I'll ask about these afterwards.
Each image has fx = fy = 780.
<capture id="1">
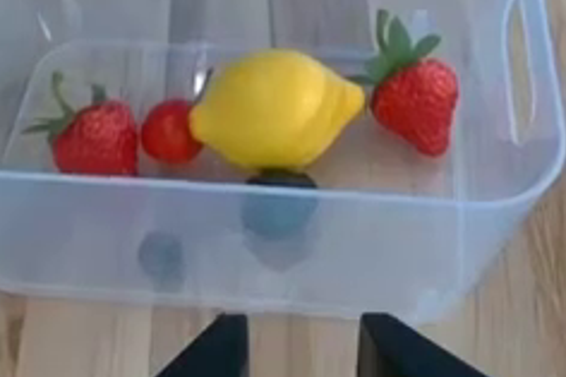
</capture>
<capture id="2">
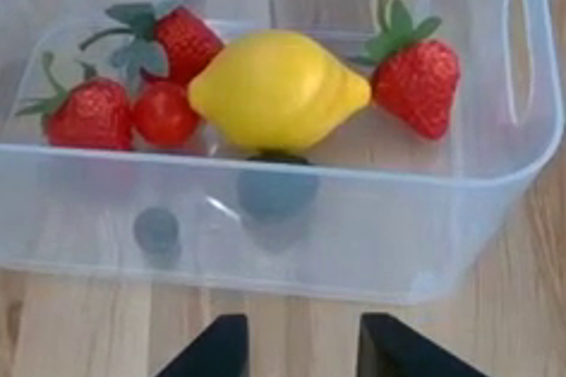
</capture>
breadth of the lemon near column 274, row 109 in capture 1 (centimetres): 4.9
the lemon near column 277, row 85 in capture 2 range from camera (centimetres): 26.7
